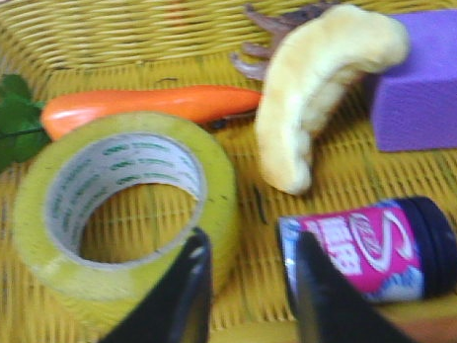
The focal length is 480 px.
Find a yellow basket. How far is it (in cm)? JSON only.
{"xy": [129, 27], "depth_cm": 37.1}
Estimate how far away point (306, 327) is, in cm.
8.4
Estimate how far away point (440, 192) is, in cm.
29.0
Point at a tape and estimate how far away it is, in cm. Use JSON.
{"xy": [160, 148], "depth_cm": 27.9}
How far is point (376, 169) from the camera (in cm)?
30.4
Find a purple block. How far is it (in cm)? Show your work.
Position in the image: (430, 101)
Opposite edges: (427, 11), (435, 147)
Size in the image = √((435 − 427)² + (147 − 11)²) = 136 px
Actual size ≈ 8.5 cm
Depth = focal length × actual size / size in the image = 480 × 8.5 / 136 = 30.0 cm
